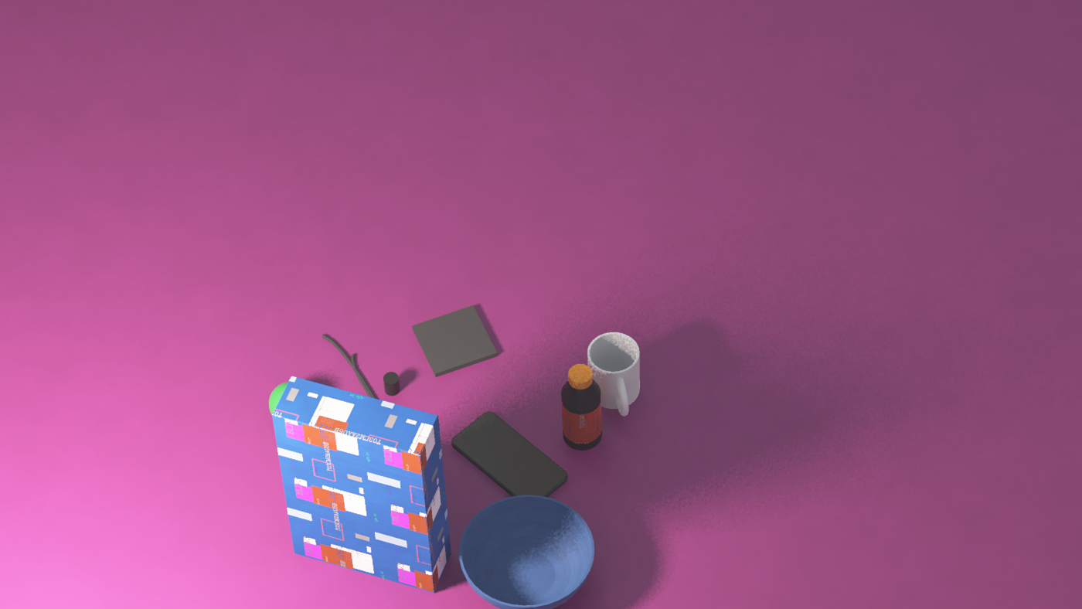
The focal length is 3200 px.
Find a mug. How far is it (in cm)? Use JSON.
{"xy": [615, 369], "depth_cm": 413.2}
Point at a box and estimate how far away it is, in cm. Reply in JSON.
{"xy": [363, 483], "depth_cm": 379.2}
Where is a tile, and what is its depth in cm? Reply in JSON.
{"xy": [454, 341], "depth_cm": 416.4}
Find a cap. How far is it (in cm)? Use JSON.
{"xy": [391, 383], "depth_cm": 410.2}
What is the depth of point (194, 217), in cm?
432.0
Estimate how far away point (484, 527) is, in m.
3.946
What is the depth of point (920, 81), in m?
4.434
